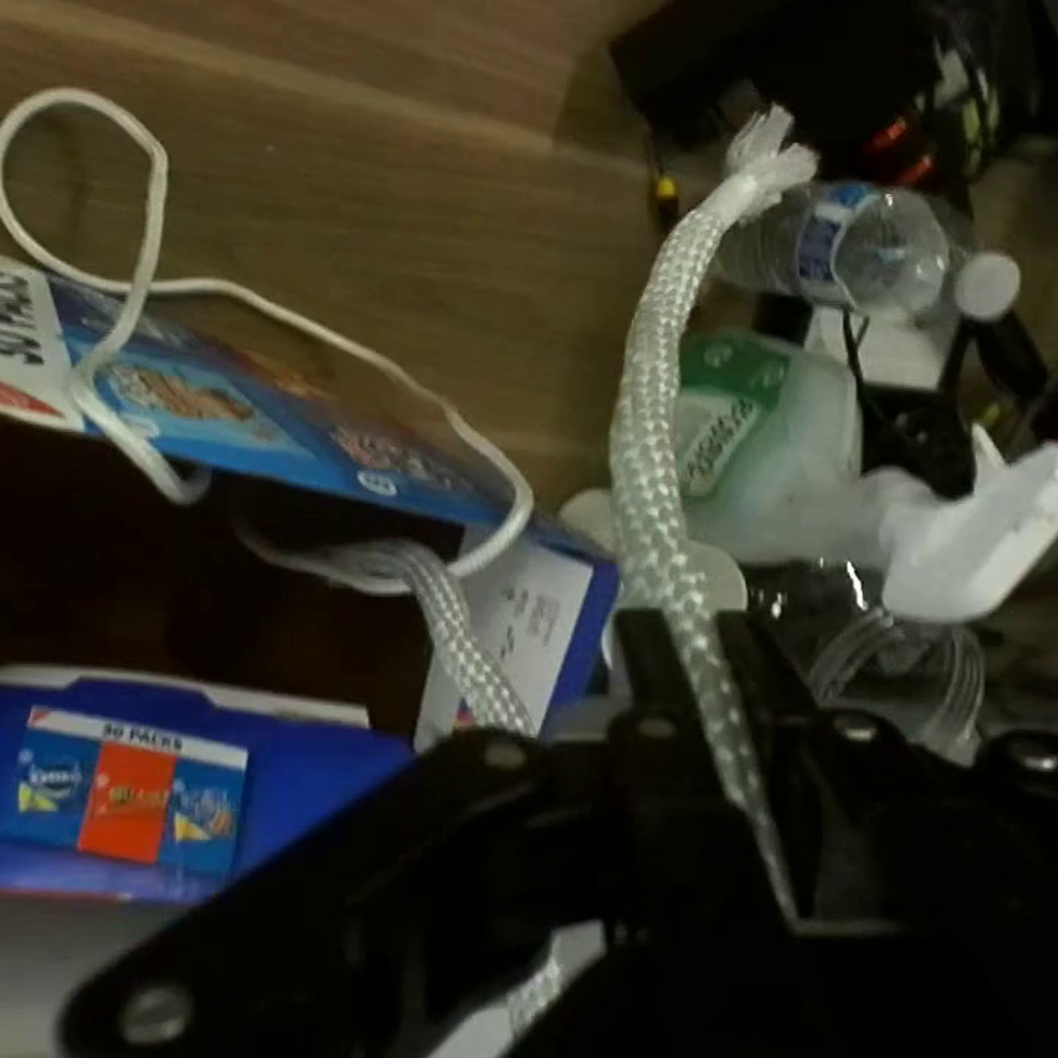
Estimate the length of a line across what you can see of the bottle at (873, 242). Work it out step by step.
Physical size ≈ 6.1 cm
Edge pixels: (858, 313), (886, 188)
Apparent size = √((886 - 858)² + (313 - 188)²) = 128 px
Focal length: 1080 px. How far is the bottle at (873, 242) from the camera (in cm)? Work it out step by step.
Distance = focal length × physical size / apparent size = 1080 × 6.1 / 128 = 51.5 cm
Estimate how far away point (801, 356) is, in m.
0.559
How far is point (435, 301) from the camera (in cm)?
57.0
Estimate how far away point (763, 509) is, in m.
0.542
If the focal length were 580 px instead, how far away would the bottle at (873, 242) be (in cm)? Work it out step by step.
Distance = focal length × physical size / apparent size = 580 × 6.1 / 128 = 27.6 cm
